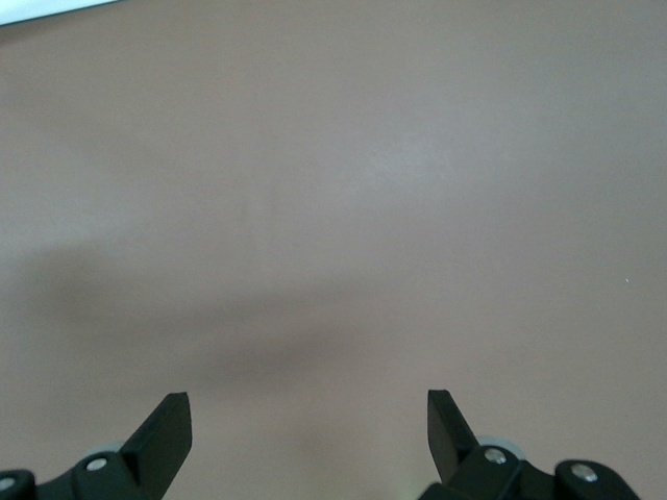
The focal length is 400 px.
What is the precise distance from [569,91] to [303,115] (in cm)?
42.1

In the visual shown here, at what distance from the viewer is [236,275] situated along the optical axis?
0.676 meters

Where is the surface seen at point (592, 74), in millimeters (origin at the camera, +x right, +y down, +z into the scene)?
(401, -278, 625)

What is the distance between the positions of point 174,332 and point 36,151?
37.9cm

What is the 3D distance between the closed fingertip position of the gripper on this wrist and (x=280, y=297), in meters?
0.518

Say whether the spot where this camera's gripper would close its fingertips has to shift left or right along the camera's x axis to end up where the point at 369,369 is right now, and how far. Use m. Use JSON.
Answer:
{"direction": "right", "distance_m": 0.067}

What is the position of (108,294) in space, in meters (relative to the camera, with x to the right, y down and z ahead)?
(-0.390, 0.073, 0.688)

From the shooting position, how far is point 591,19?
0.618 meters

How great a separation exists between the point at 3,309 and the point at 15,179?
8.79 inches

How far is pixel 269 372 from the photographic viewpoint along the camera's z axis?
0.687 metres

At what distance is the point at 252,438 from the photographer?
0.694 m

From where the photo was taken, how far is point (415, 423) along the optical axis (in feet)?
2.204

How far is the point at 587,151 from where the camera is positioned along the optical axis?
24.99 inches

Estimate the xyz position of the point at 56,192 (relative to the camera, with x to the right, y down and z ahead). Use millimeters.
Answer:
(-469, -100, 671)

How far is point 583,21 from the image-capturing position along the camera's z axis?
2.030 feet

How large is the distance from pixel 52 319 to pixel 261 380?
0.374 metres

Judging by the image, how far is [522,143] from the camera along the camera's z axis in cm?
63.8

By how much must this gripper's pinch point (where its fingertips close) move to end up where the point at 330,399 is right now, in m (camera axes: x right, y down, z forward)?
(0.002, 0.193, 0.523)

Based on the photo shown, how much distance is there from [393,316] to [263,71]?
452 millimetres

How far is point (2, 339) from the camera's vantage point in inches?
27.03

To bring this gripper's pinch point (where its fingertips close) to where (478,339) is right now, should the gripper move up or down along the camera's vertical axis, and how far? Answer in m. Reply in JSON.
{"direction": "down", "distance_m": 0.085}

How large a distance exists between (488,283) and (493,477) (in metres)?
0.594
